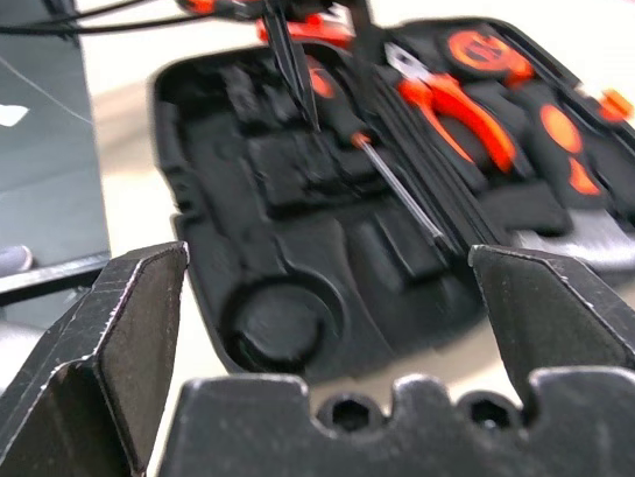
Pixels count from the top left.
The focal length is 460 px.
Compute the depth of the case near (316, 258) in camera coordinates. Not visible? Then just say "can't see it".
=> 23.0 cm
